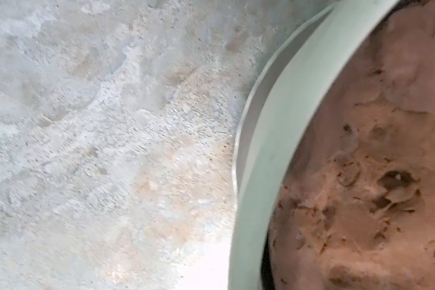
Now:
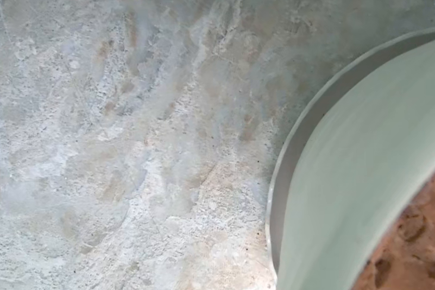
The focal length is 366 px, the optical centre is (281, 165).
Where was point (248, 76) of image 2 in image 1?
out of view
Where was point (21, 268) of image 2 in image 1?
out of view
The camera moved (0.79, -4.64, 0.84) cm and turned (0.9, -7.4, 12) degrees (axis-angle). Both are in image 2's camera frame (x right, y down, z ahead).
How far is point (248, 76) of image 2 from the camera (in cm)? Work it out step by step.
Same point in image 1: out of view, so can't triangulate
Depth by eye ≈ 22.6 cm
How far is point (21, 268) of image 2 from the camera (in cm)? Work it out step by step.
Same point in image 1: out of view, so can't triangulate
Depth by eye ≈ 25.1 cm
